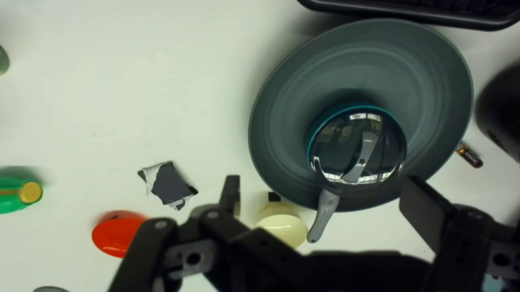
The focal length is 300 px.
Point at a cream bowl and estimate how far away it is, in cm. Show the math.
Location: (284, 227)
Endpoints: (261, 210), (306, 235)
Size in the image = sqrt((306 - 261)**2 + (235 - 210)**2) = 51 px
Real size ~ 7.4 cm
Distance = focal length * real size / size in the image = 300 * 7.4 / 51 = 43.5 cm
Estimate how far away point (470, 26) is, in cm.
28.3
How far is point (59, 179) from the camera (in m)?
0.404
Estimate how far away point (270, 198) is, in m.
0.436
